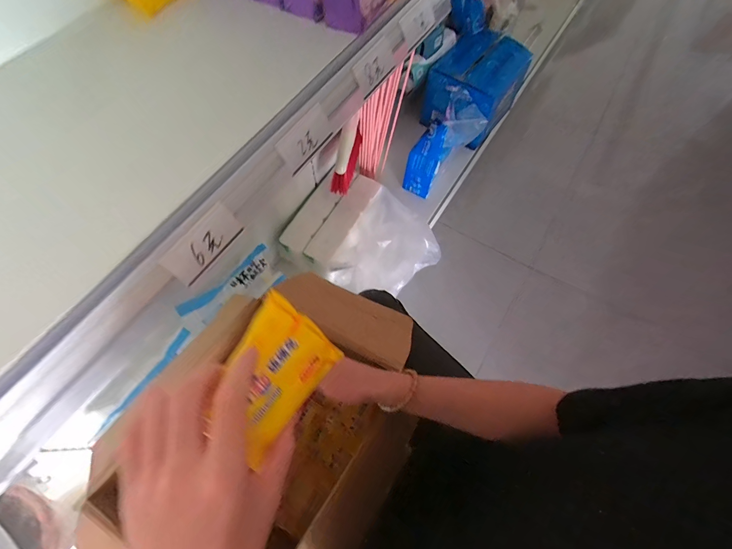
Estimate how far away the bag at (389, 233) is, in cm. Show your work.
Endpoints: (395, 197), (335, 284)
Real size ≈ 32.2 cm
Size in the image = √((395 - 335)² + (284 - 197)²) = 106 px
Focal length ≈ 340 px
Distance from the camera = focal length × real size / size in the image = 340 × 32.2 / 106 = 103.3 cm
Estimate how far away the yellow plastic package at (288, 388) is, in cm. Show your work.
Endpoints: (334, 345), (246, 462)
Real size ≈ 11.1 cm
Size in the image = √((334 - 246)² + (462 - 345)²) = 146 px
Distance from the camera = focal length × real size / size in the image = 340 × 11.1 / 146 = 25.8 cm
